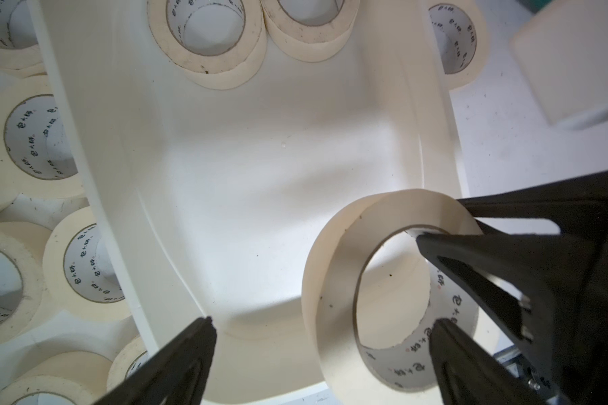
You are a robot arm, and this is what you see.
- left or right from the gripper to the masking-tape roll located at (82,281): left
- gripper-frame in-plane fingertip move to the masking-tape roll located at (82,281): left by 26 cm / down by 10 cm
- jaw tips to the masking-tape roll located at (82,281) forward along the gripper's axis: 12 cm
